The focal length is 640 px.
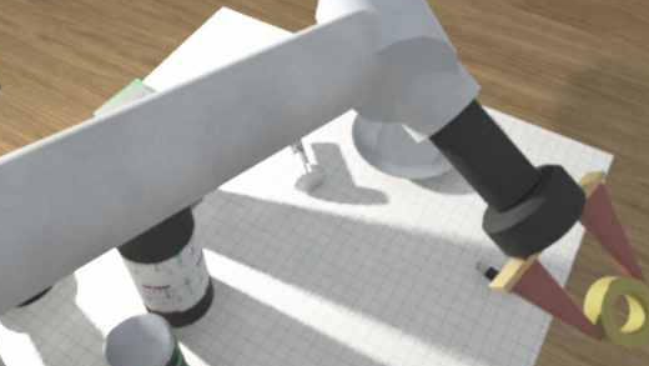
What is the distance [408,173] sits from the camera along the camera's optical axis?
92.6 centimetres

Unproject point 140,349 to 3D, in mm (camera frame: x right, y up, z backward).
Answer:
(-189, -170, -667)

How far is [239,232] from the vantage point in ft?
2.89

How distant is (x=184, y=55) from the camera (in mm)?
1099

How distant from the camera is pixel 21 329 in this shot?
799 millimetres

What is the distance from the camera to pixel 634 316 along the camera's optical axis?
504 mm

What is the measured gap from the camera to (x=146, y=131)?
303mm

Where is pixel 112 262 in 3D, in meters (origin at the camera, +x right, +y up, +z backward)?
(-0.280, -0.105, -0.854)

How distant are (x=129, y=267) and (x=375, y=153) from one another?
409 millimetres

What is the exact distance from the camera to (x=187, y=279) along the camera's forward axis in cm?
72.7

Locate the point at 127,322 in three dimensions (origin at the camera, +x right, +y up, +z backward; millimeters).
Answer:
(-208, -147, -684)

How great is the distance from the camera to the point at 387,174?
0.91m

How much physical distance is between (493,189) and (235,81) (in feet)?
0.71

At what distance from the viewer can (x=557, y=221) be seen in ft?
1.47
